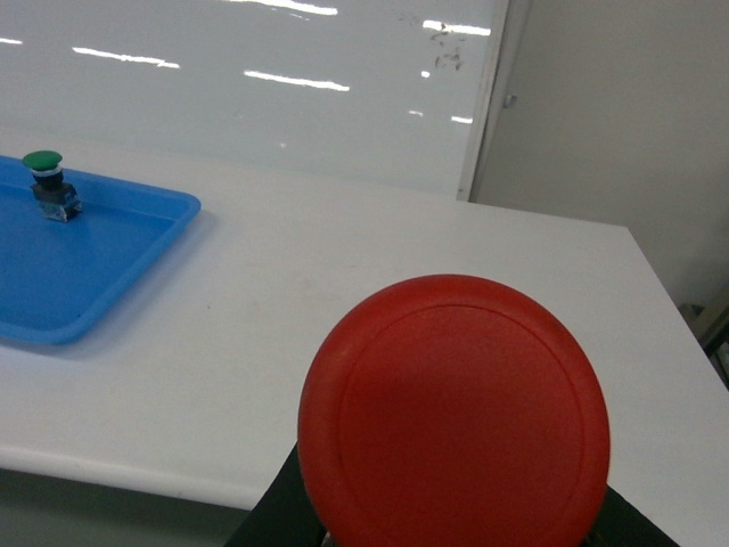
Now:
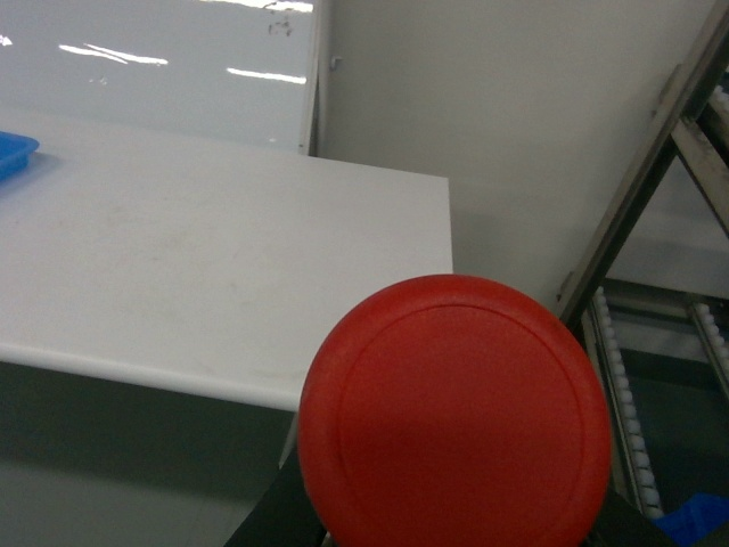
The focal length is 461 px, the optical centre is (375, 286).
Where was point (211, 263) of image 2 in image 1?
hidden
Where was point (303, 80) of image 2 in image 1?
[470, 119]
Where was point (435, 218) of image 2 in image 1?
[639, 277]
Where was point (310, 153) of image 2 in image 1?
[469, 198]
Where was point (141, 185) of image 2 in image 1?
[322, 247]
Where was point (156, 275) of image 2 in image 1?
hidden
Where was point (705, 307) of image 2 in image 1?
out of view
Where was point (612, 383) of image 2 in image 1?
out of view
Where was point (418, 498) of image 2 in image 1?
on the gripper
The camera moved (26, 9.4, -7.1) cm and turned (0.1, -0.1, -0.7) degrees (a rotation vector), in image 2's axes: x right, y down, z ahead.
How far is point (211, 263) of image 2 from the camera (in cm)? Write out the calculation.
In image 1: hidden, so can't triangulate
Depth ≈ 52.4 cm
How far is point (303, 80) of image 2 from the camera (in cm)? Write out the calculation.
In image 1: (470, 119)
Lens distortion: small
Corrected for the turn = (470, 119) rotated by (-0.1, 0.1, 0.7) degrees = (473, 121)
Disparity in x = 473 − 303 = 170 px
Pixels from centre = 473 − 375 = 98 px
Depth = (focal length × move right − pixels from centre × move ahead) ÷ disparity = (461 × 26 − 98 × (-7.1)) ÷ 170 = (11986 − (-695.8)) ÷ 170 = 12681.8 ÷ 170 = 74.6 cm
